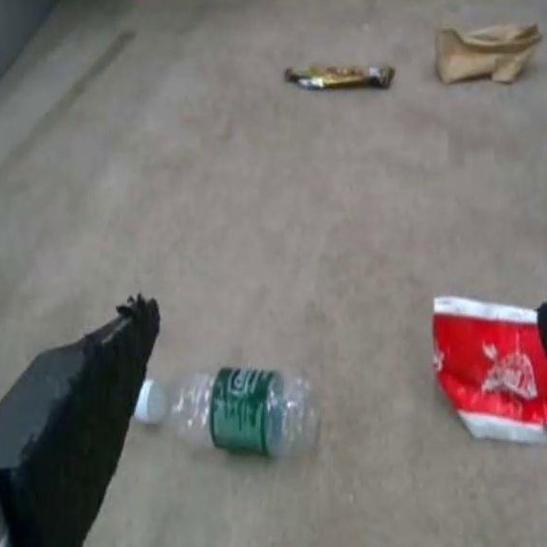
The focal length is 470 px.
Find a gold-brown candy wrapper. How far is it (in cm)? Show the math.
Position in the image: (340, 76)
Opposite edges: (285, 78), (393, 77)
Span in the image = sqrt((393 - 285)^2 + (78 - 77)^2) = 108 px
Real span ≈ 20.2 cm
Distance from the camera = focal length * real span / span in the image = 470 * 20.2 / 108 = 87.9 cm
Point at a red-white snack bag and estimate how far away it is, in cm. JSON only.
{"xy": [498, 367], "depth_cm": 42.4}
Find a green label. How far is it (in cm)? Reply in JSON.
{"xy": [229, 413], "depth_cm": 41.4}
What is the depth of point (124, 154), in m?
0.779
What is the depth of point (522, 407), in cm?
43.6
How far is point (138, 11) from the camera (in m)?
1.146
